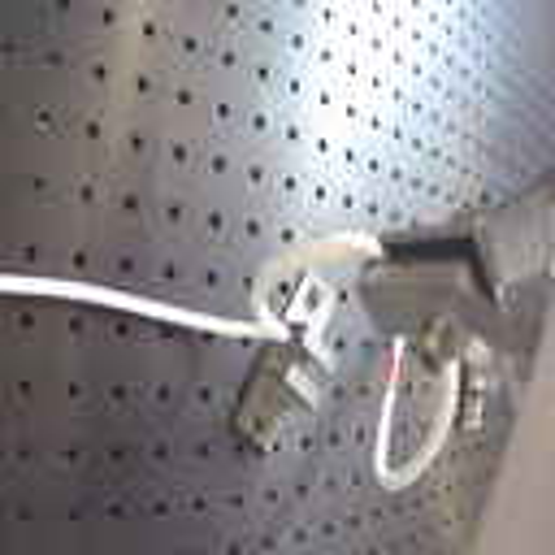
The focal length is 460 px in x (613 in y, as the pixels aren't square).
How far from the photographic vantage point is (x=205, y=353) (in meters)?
0.250

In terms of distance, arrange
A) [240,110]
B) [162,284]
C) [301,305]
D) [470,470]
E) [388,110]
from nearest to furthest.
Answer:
[162,284] → [240,110] → [301,305] → [388,110] → [470,470]

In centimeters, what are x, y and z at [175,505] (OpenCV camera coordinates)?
(-5.9, 9.4, 23.8)

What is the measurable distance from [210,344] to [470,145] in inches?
11.57

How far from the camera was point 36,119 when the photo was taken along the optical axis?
197 mm

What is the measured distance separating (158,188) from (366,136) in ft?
0.524

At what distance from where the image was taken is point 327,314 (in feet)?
0.970

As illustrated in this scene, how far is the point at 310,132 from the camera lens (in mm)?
292

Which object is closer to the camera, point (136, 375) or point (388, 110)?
point (136, 375)

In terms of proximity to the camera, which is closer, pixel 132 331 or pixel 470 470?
pixel 132 331

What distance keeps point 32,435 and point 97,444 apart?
0.112ft

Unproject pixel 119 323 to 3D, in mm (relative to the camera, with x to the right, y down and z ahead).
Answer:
(-86, 17, 231)

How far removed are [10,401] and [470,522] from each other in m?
0.412

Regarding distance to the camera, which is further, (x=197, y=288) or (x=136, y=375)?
(x=197, y=288)

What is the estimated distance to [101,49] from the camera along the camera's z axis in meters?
0.215

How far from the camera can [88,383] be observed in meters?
0.213

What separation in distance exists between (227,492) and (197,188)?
13.3 cm

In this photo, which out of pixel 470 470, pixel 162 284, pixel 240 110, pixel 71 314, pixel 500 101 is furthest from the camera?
pixel 500 101

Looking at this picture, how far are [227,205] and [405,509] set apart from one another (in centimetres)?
23.7

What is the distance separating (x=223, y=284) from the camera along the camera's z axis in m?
0.256

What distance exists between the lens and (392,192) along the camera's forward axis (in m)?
0.337

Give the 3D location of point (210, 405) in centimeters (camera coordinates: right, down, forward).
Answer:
(-4.0, 5.3, 25.1)

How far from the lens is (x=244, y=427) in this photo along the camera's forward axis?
0.851 ft
